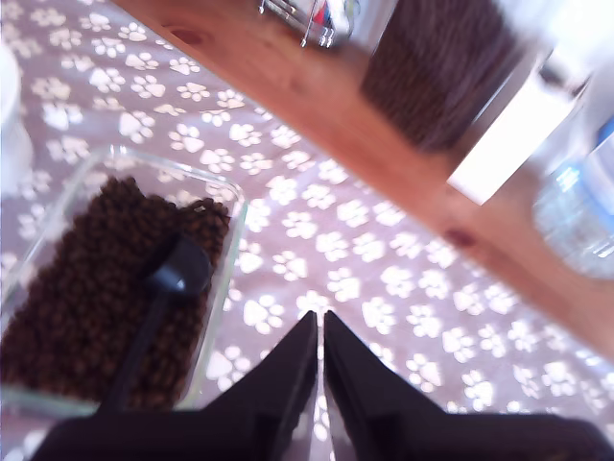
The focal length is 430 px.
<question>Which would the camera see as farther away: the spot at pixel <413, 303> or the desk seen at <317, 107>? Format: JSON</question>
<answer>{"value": "desk seen at <317, 107>"}</answer>
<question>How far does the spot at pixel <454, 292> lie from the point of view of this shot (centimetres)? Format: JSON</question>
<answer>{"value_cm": 42.9}</answer>
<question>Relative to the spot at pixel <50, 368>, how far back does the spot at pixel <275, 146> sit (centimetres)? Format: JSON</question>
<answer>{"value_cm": 23.2}</answer>
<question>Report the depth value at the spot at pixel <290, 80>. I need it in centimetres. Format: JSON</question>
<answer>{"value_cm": 55.1}</answer>
